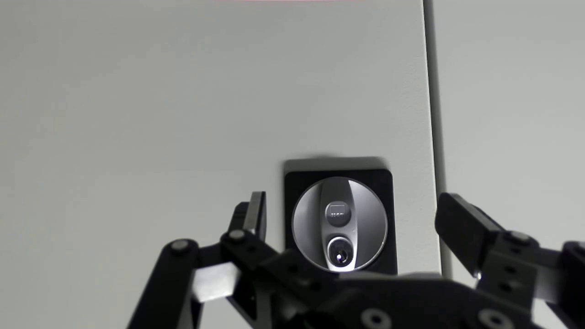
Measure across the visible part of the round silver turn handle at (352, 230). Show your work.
Physical size ≈ 7.4 cm
Opposite edges: (296, 203), (383, 246)
Size in pixels = √((383 − 296)² + (246 − 203)²) = 97 px
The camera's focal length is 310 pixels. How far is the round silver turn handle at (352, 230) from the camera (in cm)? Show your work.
Distance from the camera = focal length × physical size ÷ size in pixels = 310 × 7.4 ÷ 97 = 23.6 cm
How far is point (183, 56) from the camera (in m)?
0.284
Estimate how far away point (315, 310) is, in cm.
7.6
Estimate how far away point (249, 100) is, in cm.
27.2
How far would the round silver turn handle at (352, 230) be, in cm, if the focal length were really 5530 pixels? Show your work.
Distance from the camera = focal length × physical size ÷ size in pixels = 5530 × 7.4 ÷ 97 = 421.9 cm
